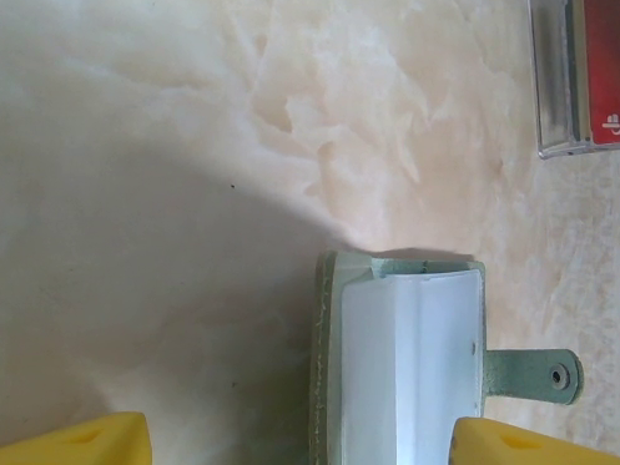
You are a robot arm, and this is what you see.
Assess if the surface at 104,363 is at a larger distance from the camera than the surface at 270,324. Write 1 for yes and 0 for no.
0
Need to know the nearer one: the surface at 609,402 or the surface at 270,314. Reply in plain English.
Should be the surface at 270,314.
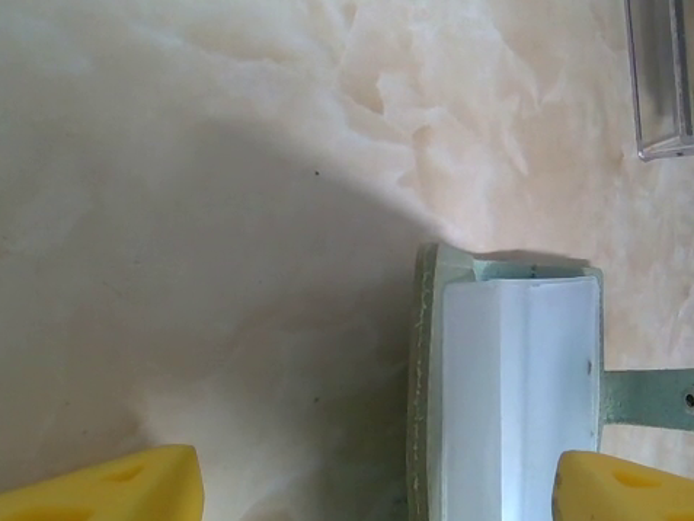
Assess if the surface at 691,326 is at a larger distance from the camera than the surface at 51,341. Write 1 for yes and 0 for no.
1
